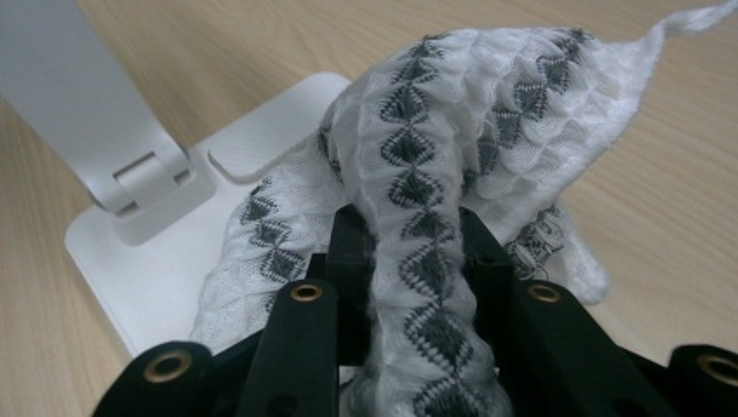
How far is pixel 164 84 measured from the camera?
0.266 meters

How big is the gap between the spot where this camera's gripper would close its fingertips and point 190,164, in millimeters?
128

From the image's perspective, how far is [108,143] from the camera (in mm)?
158

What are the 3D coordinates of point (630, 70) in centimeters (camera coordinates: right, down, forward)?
(6.8, -3.6, 9.7)

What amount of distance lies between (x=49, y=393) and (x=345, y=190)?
15.4 centimetres

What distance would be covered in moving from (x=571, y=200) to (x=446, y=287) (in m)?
0.164

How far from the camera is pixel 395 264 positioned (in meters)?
0.064

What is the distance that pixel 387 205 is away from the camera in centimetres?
6.9

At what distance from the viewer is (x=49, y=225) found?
19.8 cm

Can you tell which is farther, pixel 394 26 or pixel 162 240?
pixel 394 26

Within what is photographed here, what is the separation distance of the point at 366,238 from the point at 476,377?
0.105ft

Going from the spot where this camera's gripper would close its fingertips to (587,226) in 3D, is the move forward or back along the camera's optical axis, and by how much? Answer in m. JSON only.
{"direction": "forward", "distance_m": 0.074}

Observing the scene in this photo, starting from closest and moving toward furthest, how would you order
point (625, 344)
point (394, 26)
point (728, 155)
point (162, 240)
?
1. point (625, 344)
2. point (162, 240)
3. point (728, 155)
4. point (394, 26)

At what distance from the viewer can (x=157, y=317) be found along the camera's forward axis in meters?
0.163

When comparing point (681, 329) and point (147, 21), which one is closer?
point (681, 329)

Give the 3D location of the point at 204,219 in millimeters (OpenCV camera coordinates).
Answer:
(-84, 6, 193)

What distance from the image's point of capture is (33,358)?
0.514ft

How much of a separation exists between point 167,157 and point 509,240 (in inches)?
6.09

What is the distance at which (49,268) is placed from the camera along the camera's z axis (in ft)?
0.597

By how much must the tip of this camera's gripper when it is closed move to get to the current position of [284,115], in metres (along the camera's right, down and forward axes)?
(-0.058, -0.061, 0.109)

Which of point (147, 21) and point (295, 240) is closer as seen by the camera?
point (295, 240)

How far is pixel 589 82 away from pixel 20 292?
0.242 m

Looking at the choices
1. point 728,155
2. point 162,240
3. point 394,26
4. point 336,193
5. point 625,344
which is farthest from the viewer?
point 394,26

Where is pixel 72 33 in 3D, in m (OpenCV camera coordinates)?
(-0.108, -0.064, 0.137)

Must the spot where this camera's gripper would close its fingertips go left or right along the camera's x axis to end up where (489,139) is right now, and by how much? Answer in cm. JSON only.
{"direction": "right", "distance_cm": 1.9}

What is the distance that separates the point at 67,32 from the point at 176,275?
0.105m

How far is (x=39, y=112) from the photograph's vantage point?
5.51 inches
